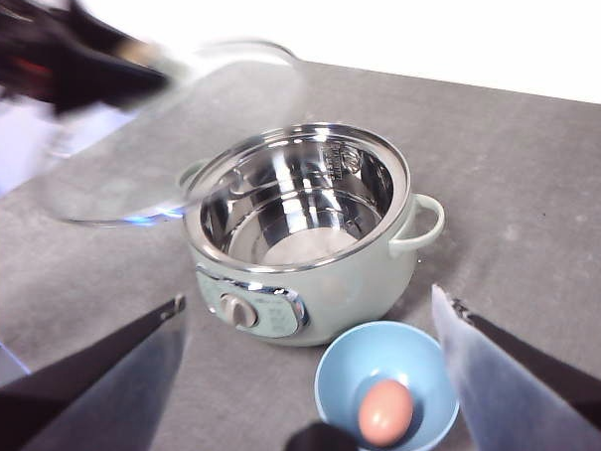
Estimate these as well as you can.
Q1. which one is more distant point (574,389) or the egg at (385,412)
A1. The egg at (385,412).

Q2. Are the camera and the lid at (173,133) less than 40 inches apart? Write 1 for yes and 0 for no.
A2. 1

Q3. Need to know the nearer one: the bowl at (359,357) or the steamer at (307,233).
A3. The bowl.

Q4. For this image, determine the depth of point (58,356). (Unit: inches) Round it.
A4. 21 inches.

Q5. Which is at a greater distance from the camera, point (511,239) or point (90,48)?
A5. Point (511,239).

